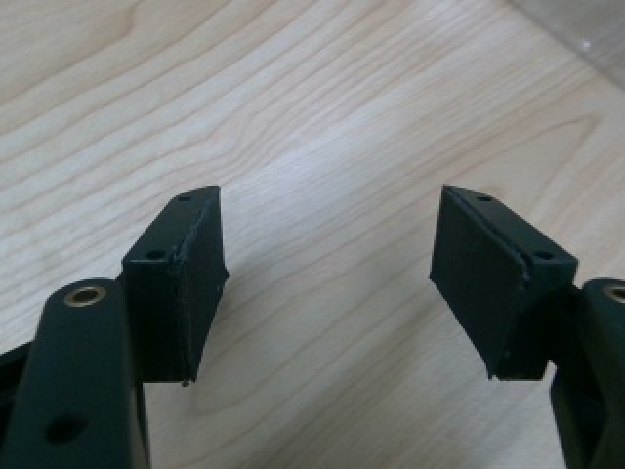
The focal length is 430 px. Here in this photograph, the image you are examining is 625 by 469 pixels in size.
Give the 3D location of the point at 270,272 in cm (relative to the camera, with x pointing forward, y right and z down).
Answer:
(11.7, -1.2, 1.1)

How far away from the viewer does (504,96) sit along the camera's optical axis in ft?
0.49

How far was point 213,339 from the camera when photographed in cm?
10.8

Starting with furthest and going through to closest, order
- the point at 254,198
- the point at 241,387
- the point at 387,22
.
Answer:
1. the point at 387,22
2. the point at 254,198
3. the point at 241,387

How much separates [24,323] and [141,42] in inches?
3.95

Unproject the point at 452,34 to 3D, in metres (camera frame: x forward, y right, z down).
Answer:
(0.161, 0.053, -0.076)

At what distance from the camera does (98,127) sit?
5.17 inches

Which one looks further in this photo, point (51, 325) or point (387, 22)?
point (387, 22)

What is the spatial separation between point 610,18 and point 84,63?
0.662ft

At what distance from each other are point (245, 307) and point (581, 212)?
0.11m

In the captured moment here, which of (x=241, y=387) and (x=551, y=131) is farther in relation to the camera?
(x=551, y=131)

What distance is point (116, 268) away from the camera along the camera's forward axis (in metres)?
0.11

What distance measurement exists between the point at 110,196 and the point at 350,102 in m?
0.08

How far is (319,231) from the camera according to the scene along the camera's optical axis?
123mm

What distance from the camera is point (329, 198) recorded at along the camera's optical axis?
0.420ft

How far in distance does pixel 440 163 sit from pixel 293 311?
0.221ft

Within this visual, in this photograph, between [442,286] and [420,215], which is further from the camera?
[420,215]

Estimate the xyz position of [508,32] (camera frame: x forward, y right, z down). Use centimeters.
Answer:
(16.4, 7.6, -7.8)

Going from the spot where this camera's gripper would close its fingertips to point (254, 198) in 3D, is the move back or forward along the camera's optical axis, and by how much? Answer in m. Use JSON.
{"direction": "forward", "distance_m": 0.018}

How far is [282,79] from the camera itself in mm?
145

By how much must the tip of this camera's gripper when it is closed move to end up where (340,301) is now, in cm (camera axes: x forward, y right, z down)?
(0.8, 0.5, 2.3)

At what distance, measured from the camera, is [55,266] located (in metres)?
0.11

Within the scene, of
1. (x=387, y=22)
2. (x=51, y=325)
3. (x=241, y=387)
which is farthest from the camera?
(x=387, y=22)

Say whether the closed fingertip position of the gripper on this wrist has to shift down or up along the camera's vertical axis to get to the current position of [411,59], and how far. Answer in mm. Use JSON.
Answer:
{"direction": "up", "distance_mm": 59}

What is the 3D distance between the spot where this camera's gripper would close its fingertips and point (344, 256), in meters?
0.02

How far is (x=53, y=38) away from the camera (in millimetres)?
145

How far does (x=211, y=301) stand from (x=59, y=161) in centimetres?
7.3
